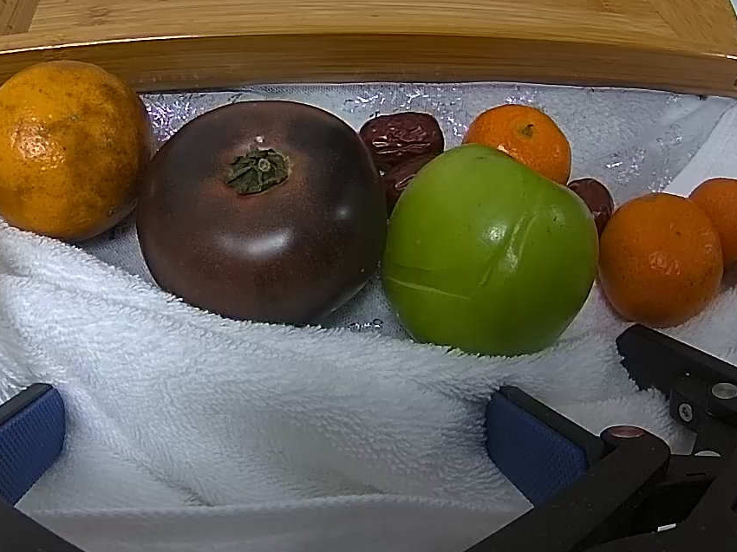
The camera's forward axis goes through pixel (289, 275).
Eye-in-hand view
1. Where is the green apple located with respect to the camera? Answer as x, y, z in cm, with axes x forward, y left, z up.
(14.4, -4.9, -0.3)
